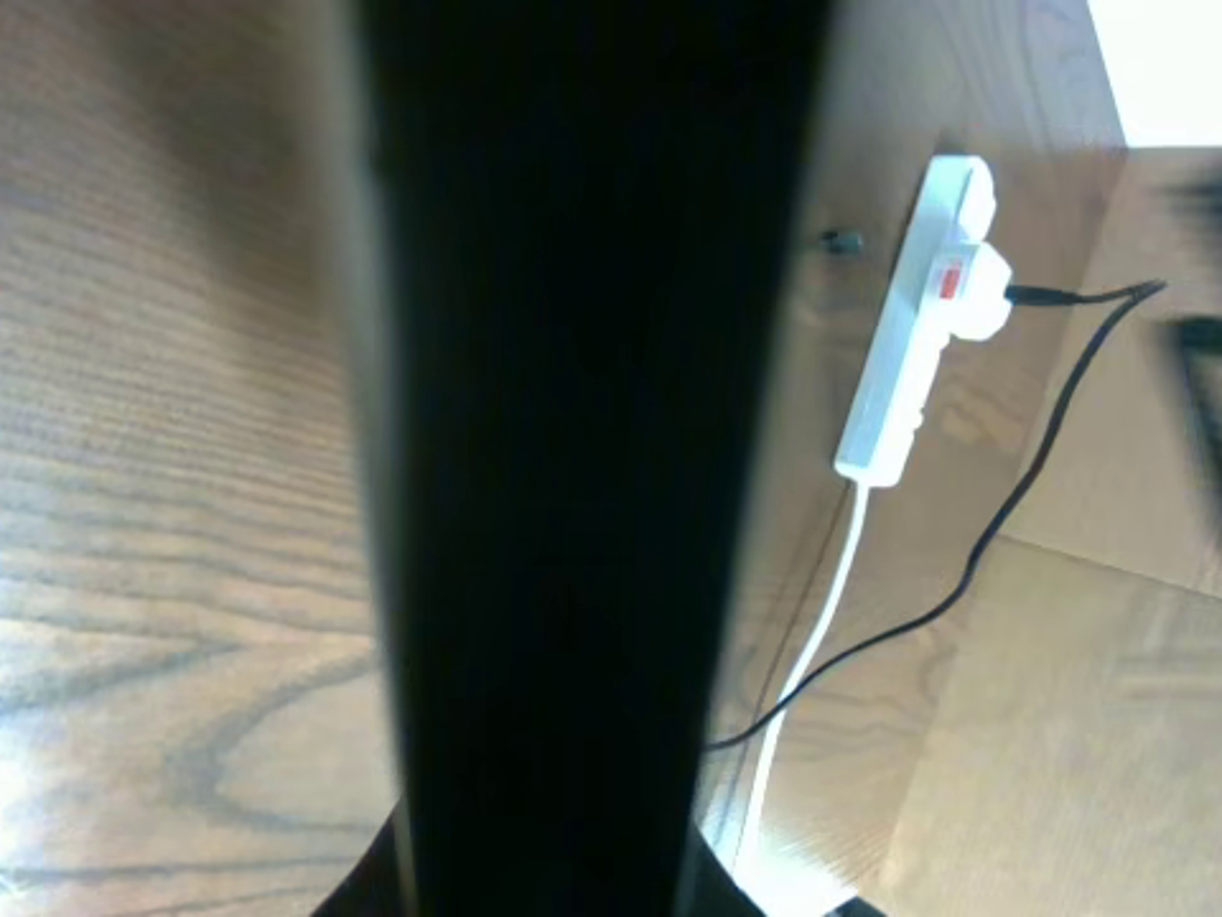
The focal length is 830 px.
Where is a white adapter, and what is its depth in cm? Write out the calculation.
Position in the image: (948, 289)
Edge pixels: (890, 485), (989, 169)
Apparent span = sqrt((989 - 890)^2 + (485 - 169)^2) = 331 px
Real span: about 20.0 cm
Depth = focal length * real span / apparent span = 830 * 20.0 / 331 = 50.2 cm
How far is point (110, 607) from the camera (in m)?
0.222
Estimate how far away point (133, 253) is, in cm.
20.2
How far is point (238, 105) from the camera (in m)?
0.210
